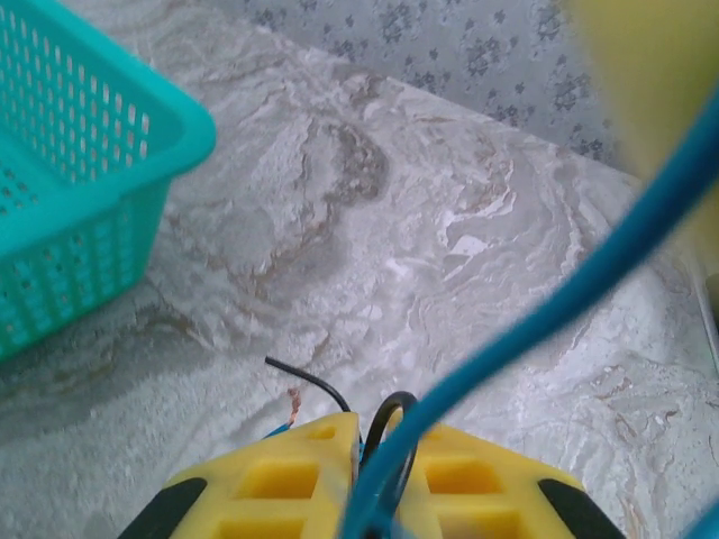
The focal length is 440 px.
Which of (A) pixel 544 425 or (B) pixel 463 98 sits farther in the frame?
(B) pixel 463 98

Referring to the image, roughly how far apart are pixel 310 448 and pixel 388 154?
35.6cm

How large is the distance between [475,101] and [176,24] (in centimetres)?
36.6

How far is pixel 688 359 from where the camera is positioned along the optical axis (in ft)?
1.054

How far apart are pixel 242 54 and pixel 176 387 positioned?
37.6 cm

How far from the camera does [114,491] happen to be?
0.187 metres

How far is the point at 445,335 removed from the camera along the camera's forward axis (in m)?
0.283

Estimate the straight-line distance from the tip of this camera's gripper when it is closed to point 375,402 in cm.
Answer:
15.4

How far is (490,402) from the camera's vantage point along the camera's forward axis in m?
0.259

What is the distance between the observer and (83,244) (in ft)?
0.590

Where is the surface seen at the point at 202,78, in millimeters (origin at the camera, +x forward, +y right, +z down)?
(413, -153, -182)

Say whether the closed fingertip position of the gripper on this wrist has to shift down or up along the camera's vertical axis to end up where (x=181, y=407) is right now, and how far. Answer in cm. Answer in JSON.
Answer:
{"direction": "down", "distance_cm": 3.2}

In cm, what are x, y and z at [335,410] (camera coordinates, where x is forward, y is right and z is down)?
(23.4, -1.6, 7.4)

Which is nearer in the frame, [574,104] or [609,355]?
[609,355]

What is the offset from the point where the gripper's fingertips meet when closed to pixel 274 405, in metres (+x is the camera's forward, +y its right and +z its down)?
(0.134, -0.048, 0.035)

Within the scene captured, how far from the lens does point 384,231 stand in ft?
1.095

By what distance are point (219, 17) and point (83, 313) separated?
420 mm

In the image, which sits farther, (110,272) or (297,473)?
(110,272)

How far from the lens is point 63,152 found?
0.266 metres

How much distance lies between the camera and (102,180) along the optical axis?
0.158 m

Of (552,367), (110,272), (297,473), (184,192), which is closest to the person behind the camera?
(297,473)

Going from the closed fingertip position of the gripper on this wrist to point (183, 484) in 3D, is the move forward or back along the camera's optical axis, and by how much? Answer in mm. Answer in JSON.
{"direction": "back", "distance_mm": 31}

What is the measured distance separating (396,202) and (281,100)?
0.530ft

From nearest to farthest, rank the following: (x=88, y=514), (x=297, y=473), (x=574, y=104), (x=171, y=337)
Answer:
(x=297, y=473) → (x=88, y=514) → (x=171, y=337) → (x=574, y=104)

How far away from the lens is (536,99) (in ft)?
1.798

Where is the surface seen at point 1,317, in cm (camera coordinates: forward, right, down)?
(17.7, -14.7, 1.9)

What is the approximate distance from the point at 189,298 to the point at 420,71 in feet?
1.490
